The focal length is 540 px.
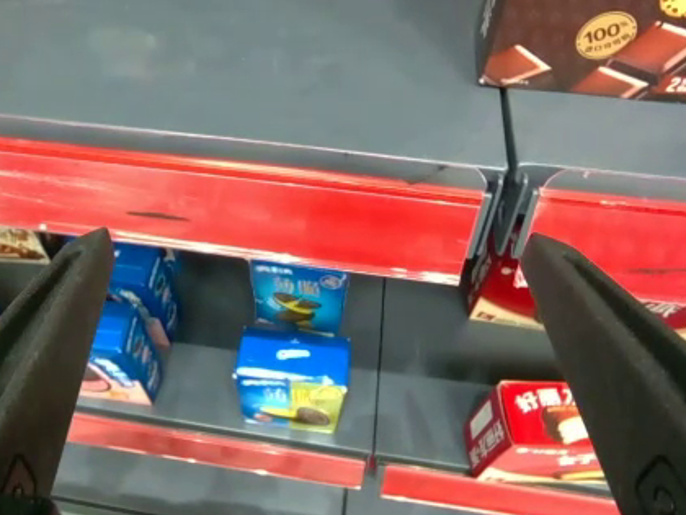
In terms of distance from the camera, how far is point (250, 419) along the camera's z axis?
569mm

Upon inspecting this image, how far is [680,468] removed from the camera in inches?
3.13

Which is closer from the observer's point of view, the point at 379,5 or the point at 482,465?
the point at 379,5

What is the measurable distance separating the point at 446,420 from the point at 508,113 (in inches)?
17.01

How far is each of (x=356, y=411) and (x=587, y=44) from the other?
452 millimetres

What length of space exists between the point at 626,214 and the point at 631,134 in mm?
36

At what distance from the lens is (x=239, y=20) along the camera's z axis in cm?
25.8

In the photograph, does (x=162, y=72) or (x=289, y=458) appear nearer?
(x=162, y=72)

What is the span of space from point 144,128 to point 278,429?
432 mm

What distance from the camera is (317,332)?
601 millimetres

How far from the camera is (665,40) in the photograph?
0.220 m

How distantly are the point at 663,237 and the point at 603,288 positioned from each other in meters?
0.138

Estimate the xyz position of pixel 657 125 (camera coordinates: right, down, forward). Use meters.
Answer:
(0.127, -0.054, 0.232)

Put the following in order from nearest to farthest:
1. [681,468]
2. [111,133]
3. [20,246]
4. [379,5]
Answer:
[681,468]
[111,133]
[379,5]
[20,246]

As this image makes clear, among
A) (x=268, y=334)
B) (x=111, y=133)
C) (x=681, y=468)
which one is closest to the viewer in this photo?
(x=681, y=468)

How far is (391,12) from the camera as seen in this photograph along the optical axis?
269mm

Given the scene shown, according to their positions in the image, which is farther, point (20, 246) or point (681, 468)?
point (20, 246)

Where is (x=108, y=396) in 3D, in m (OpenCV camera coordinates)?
(-0.260, 0.154, 0.563)

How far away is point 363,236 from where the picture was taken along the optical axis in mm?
230

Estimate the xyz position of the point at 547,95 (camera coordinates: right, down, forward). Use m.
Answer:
(0.087, -0.069, 0.239)

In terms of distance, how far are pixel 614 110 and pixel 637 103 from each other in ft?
0.038

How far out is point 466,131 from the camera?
0.737 ft

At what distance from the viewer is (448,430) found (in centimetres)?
58.4
